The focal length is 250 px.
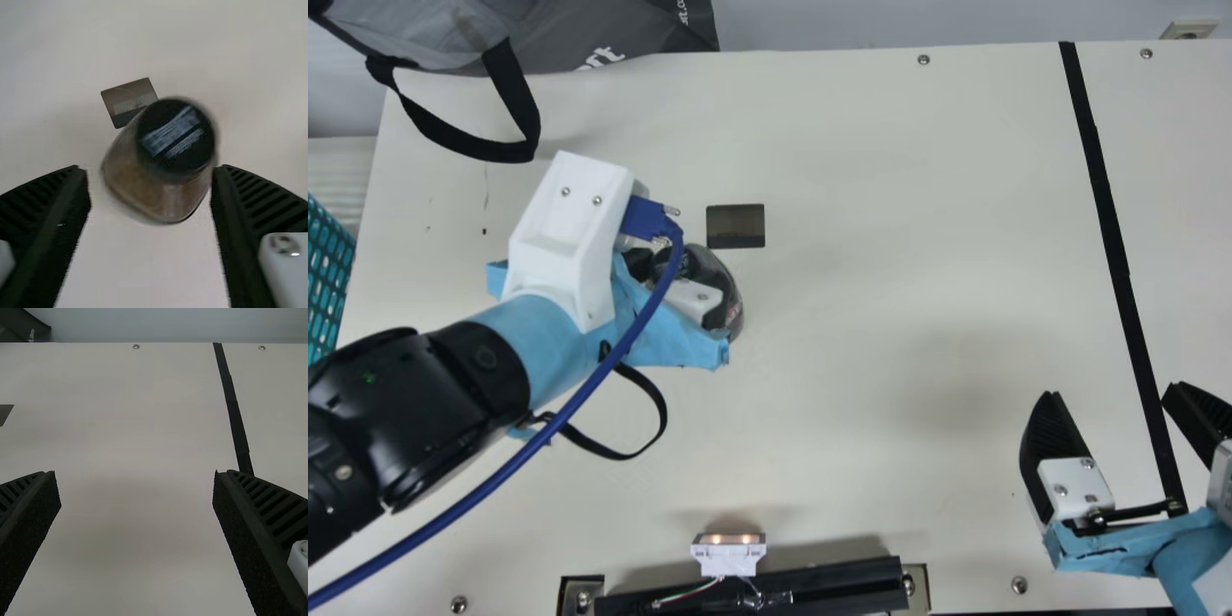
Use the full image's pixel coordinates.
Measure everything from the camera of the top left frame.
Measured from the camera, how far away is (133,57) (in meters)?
0.32

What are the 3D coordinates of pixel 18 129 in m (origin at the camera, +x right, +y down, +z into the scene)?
(-0.147, -0.027, 0.278)

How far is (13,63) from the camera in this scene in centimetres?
29.9

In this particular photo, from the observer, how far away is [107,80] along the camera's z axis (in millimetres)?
304

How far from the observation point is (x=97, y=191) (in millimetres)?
267

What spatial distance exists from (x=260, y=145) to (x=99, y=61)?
0.732 ft

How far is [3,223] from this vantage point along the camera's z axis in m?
0.08

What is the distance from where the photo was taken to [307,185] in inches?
11.41

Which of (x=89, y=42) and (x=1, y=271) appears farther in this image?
(x=89, y=42)

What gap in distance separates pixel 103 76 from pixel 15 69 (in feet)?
0.33

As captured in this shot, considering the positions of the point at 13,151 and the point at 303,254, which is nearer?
the point at 303,254

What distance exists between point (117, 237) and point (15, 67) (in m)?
0.23

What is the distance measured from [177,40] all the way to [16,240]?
31.7 cm

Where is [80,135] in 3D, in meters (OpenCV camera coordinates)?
(-0.081, -0.021, 0.283)

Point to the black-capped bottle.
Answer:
[160, 183]

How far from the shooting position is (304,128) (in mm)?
310

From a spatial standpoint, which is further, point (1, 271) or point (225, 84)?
point (225, 84)

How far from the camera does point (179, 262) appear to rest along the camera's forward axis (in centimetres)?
25.5
